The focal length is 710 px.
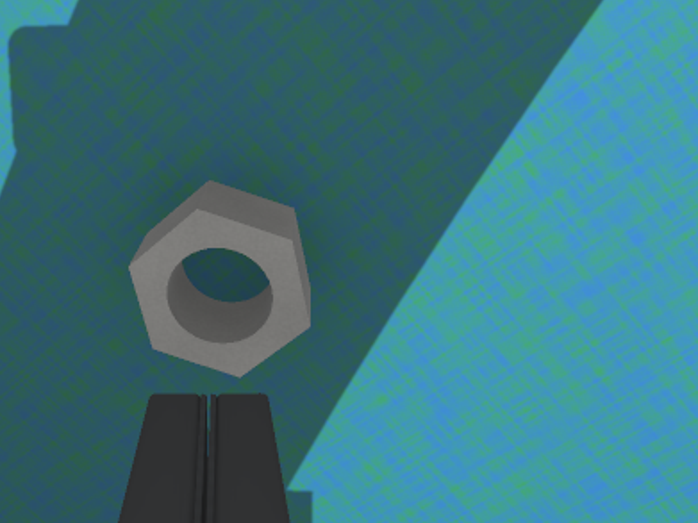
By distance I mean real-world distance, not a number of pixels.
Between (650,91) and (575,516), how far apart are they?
3.96 inches

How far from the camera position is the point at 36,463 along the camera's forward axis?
0.173 meters

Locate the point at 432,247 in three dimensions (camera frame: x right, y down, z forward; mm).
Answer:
(17, -3, 152)

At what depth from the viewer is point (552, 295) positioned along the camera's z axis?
15.8cm

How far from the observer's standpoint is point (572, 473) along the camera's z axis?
178mm

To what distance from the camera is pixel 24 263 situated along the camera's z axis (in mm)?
149

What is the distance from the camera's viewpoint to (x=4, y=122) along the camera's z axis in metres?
0.136

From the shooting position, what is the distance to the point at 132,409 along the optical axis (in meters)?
0.167

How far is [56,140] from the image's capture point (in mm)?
138

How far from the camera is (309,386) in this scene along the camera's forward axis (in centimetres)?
16.6

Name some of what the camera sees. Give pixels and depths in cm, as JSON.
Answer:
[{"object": "nut", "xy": [204, 316], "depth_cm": 14.7}]

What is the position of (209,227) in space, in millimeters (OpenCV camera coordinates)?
(-26, -6, 130)
